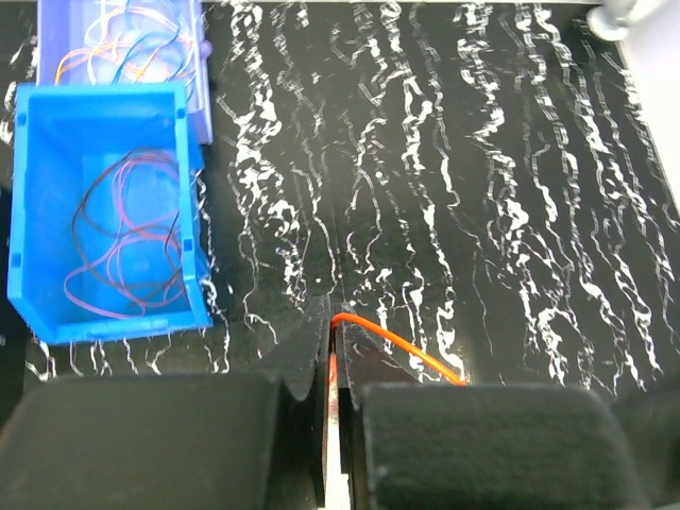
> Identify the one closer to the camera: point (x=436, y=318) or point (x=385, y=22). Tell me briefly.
Going with point (x=436, y=318).
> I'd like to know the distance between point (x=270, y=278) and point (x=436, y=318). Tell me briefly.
Somewhere around 20.6 centimeters.
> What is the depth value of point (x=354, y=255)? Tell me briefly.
Looks like 51.0 centimeters.
